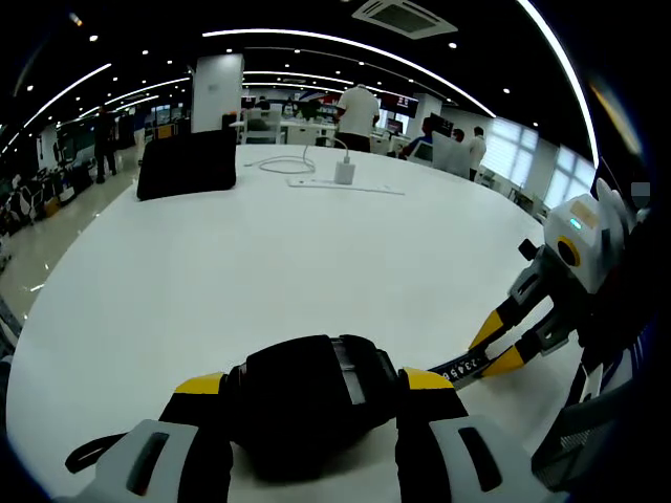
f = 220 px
Query: Check: the black tape measure case at pixel (309, 403) nearer than 0.12 meters to camera? Yes or no?
Result: Yes.
Query: Determine whether the spot at pixel (427, 110) is positioned at a distance of less than 10 meters from the camera. Yes or no?
Result: Yes.
Query: Checking: how far is the spot at pixel (297, 116) from the black tape measure case at pixel (309, 403)? Tell me briefly.
Result: Approximately 3.90 meters.
Query: What's the spatial distance between the spot at pixel (412, 128) and the spot at pixel (427, 110)? Tell me briefly.
Result: About 1.39 meters apart.
Query: The spot at pixel (237, 105) vs the spot at pixel (217, 279), which is nearer the lens? Answer in a sentence.
Result: The spot at pixel (217, 279) is nearer the lens.
Query: Is the spot at pixel (175, 244) less than 0.12 meters out from the lens? Yes or no?
Result: No.
Query: Please determine how far apart the spot at pixel (237, 105) and the spot at pixel (175, 244) are. Tell me briefly.
Result: About 5.41 meters.
